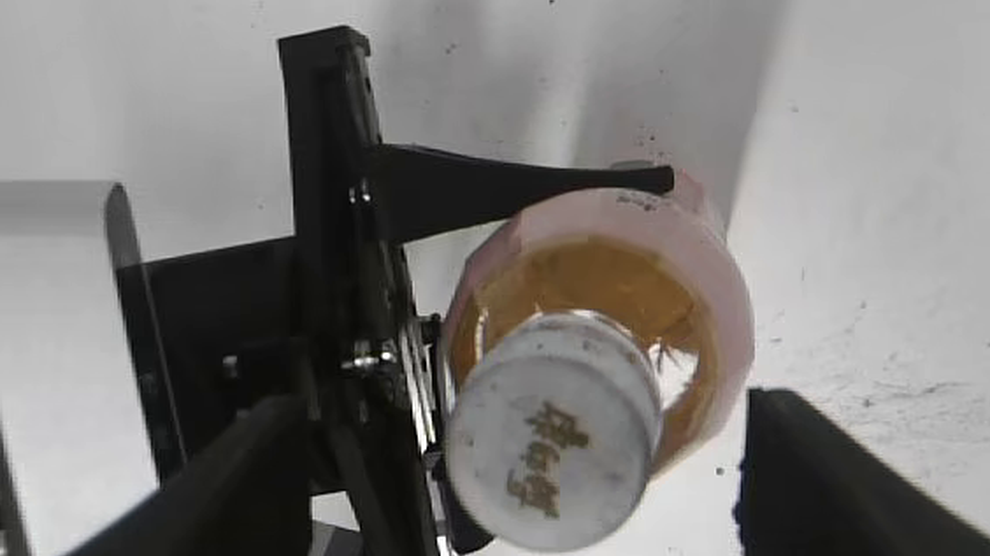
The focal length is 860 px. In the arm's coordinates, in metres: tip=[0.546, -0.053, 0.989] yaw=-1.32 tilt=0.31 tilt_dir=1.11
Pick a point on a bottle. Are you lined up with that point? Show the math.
Bottle: at (599, 325)
Spot straight below the gripper: (528, 456)
Error right in the image ≈ 0.008 m
Error up in the image ≈ 0.015 m
Image right, in the arm's axes = (cos(yaw), sin(yaw)) = (cos(-1.32), sin(-1.32)) = (0.248, -0.969)
Image up, in the arm's axes = (-sin(yaw), cos(yaw)) = (0.969, 0.248)
Move = error right * image right + error up * image up = 0.008 * (0.248, -0.969) + 0.015 * (0.969, 0.248) = (0.017, -0.004) m
New position = tip + move = (0.546, -0.053) + (0.017, -0.004) = (0.563, -0.057) m
Length of the move = sqrt(0.017^2 + (-0.004)^2) = 0.017 m
Lined up (within 0.02 m)? 0.017 < 0.02, so yes
